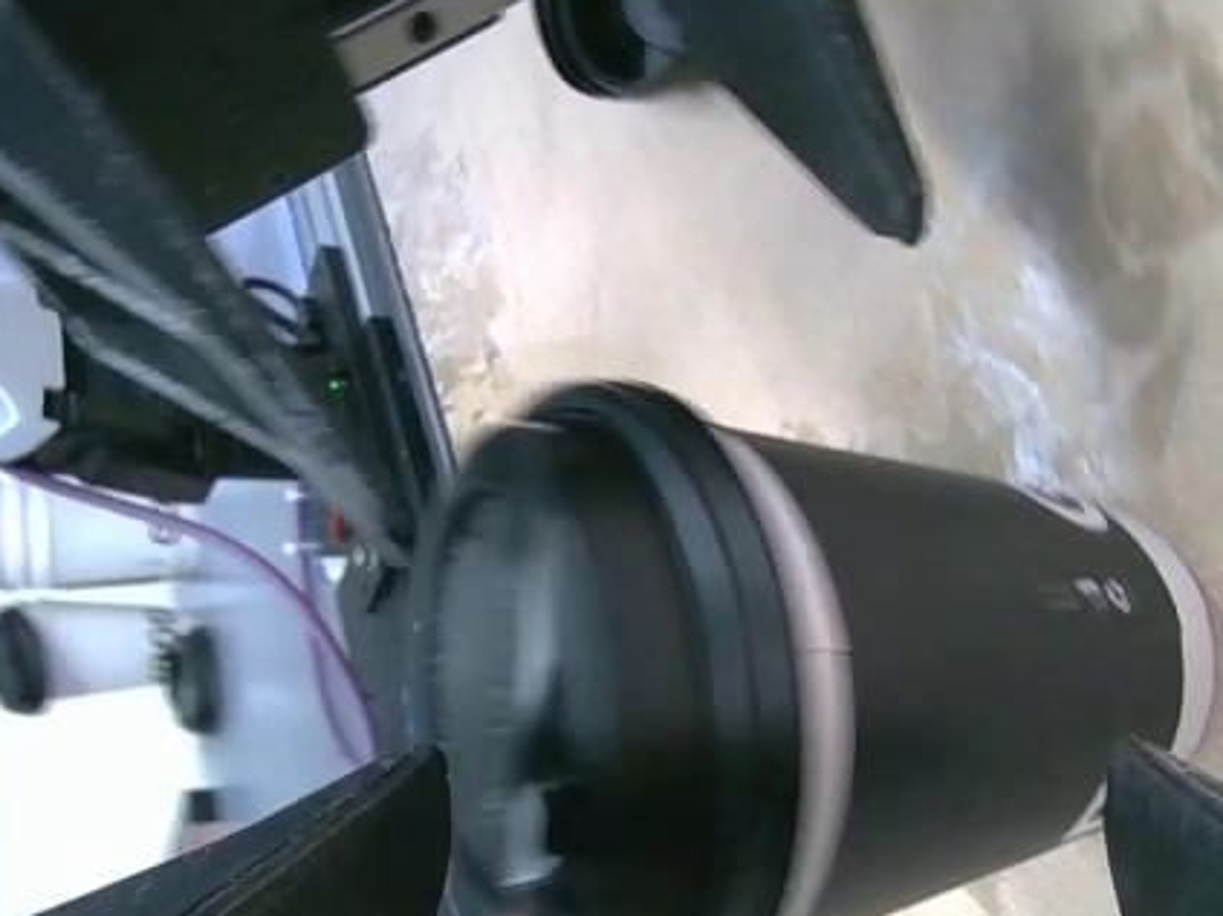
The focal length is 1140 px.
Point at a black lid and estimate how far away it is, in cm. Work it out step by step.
Pixel: (13, 654)
Endpoints: (6, 608), (19, 711)
Size in pixels = √((19 − 6)² + (711 − 608)²) = 104 px
Real size ≈ 8.2 cm
Distance = focal length × real size / size in pixels = 1140 × 8.2 / 104 = 89.9 cm
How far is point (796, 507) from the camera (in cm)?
14.1
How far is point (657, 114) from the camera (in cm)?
34.4
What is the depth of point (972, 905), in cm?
25.1
